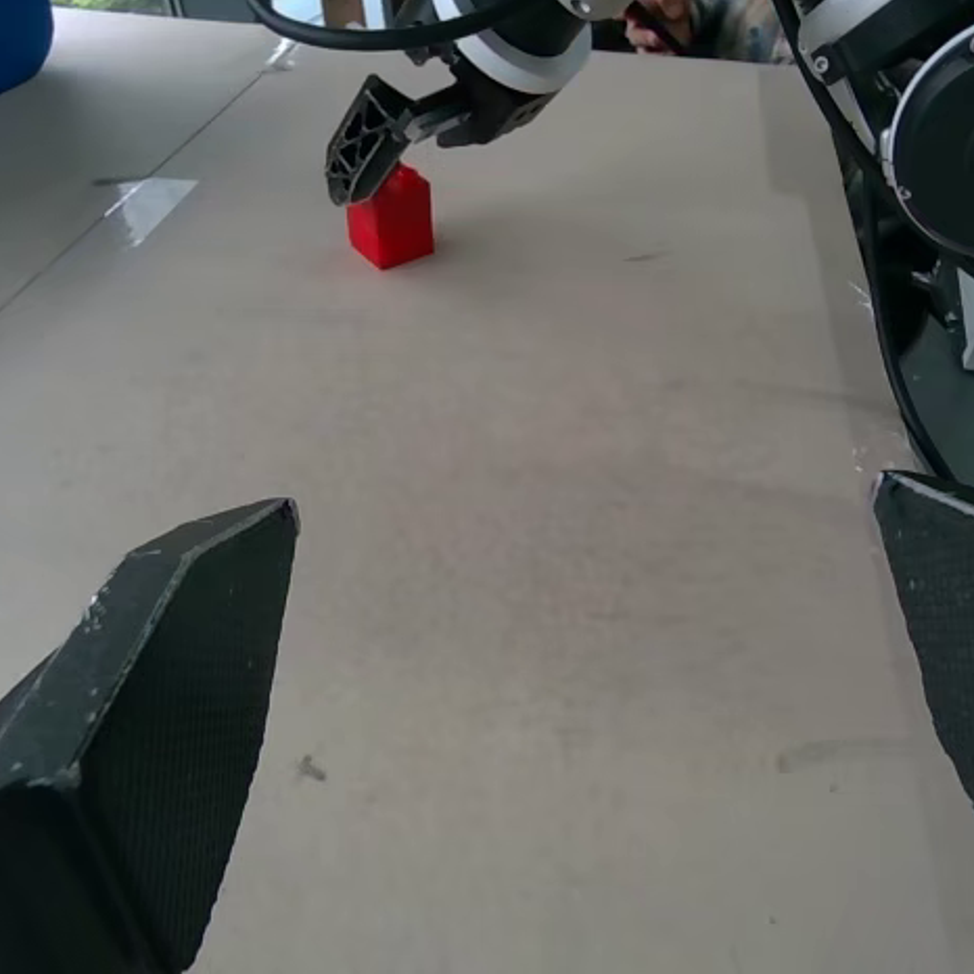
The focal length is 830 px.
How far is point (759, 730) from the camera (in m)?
0.22
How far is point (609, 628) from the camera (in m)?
0.24
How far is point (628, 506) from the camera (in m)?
0.28
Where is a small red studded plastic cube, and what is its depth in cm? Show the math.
Position in the image: (393, 222)
Opposite edges: (361, 252), (430, 198)
Apparent size = √((430 − 361)² + (252 − 198)²) = 88 px
True size ≈ 4.1 cm
Depth = focal length × true size / apparent size = 830 × 4.1 / 88 = 38.7 cm
